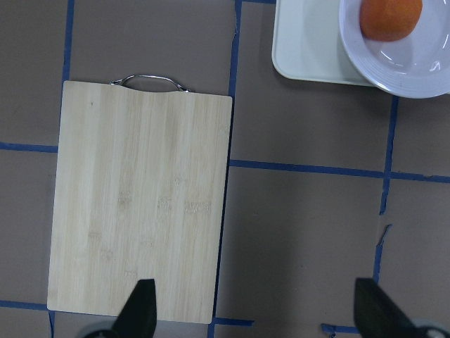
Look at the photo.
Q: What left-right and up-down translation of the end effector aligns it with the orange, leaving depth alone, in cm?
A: 19.0 right; 21.9 up
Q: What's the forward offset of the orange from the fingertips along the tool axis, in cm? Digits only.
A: 27.3
